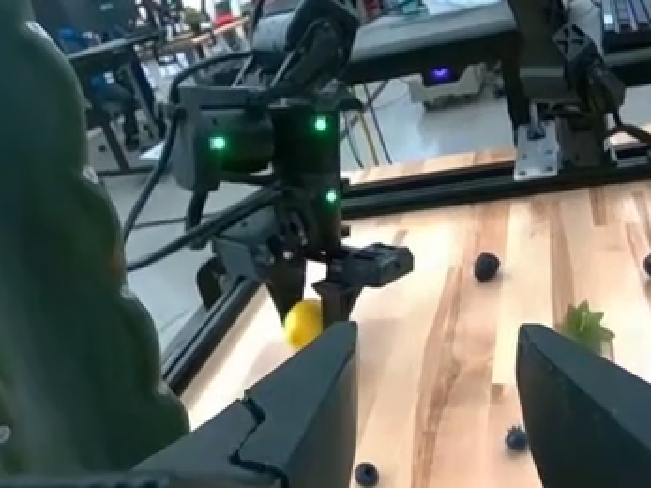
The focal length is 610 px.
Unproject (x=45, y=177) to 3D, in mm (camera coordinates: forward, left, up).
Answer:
(182, 80, 19)

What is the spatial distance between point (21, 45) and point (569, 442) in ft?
0.55

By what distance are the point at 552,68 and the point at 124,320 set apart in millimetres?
566

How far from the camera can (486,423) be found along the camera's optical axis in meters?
0.53

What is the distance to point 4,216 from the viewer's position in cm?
18.1

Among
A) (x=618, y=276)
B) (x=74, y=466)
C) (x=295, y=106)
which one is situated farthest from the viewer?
(x=618, y=276)

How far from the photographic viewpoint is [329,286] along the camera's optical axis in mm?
509

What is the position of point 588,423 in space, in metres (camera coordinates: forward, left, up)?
(0.074, -0.033, -0.023)

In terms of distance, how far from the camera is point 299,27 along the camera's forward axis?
45.8 centimetres

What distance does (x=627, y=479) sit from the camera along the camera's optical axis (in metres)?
0.07

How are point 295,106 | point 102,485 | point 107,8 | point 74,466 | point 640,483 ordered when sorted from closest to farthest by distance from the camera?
point 102,485, point 640,483, point 74,466, point 295,106, point 107,8

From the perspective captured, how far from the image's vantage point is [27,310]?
0.19m

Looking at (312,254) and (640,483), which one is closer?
(640,483)

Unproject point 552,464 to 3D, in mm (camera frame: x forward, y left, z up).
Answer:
(86, -33, -32)

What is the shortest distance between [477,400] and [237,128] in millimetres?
330

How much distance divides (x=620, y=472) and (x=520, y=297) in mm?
652

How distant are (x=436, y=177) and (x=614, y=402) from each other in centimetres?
100.6

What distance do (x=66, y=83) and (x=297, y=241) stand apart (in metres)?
0.31

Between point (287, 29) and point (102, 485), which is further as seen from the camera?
point (287, 29)

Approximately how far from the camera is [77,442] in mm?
188

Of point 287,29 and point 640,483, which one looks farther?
point 287,29

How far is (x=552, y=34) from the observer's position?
599 millimetres

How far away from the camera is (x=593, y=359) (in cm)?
8.5
